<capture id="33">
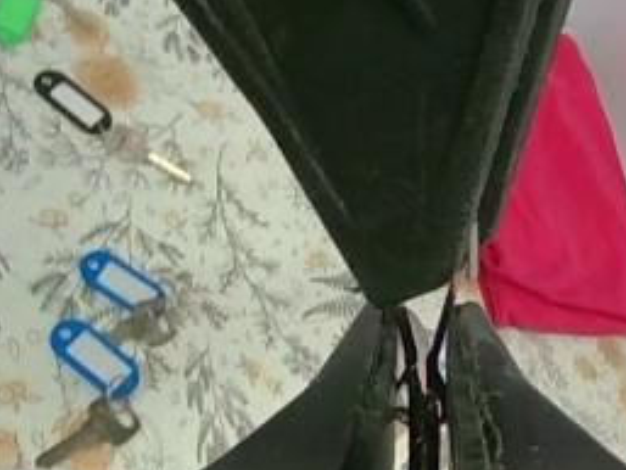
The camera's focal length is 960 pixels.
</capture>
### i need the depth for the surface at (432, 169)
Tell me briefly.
Somewhere near 0.111 metres.

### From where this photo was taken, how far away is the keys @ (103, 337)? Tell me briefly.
0.484 metres.

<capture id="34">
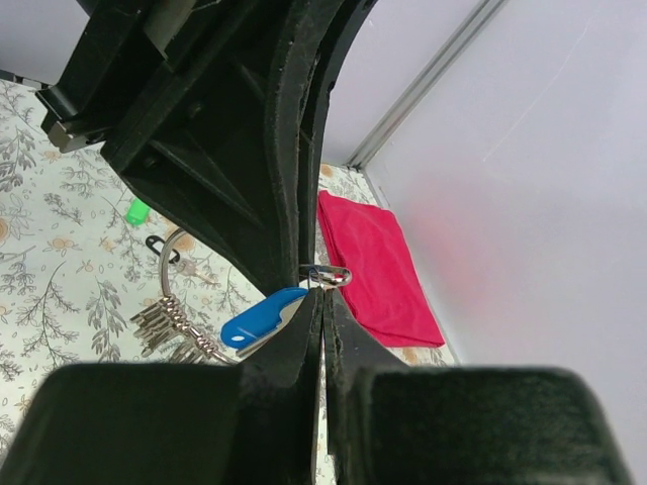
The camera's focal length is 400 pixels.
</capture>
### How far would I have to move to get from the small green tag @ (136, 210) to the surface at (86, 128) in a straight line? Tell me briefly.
0.433 metres

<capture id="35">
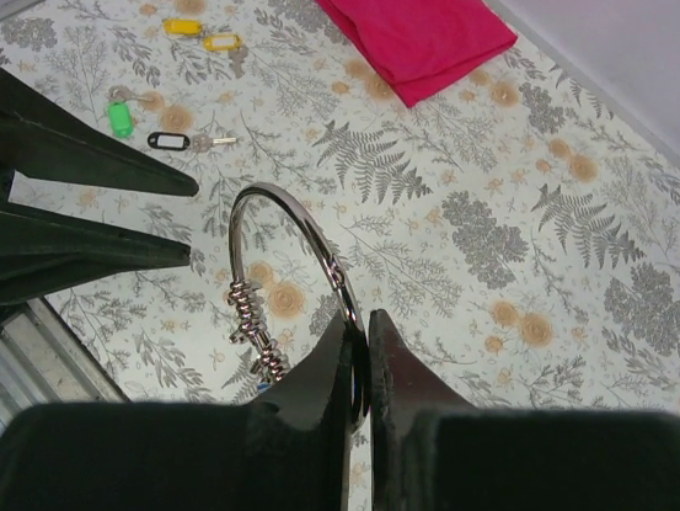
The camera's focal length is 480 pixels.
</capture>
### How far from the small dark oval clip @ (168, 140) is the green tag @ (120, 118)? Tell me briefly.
Just about 0.062 metres.

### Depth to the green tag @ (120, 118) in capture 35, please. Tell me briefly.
I'd estimate 0.581 metres.

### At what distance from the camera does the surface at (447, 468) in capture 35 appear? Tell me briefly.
Depth: 0.032 metres.

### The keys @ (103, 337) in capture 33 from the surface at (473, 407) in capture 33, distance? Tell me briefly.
They're about 0.403 metres apart.

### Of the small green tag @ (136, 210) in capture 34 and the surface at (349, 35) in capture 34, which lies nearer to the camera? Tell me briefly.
That's the surface at (349, 35) in capture 34.

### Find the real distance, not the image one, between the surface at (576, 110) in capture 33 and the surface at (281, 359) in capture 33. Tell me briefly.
roughly 0.402 metres

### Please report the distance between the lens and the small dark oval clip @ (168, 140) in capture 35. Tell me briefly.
Roughly 0.579 metres.

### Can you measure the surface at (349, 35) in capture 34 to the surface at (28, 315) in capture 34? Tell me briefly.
It comes to 0.408 metres.

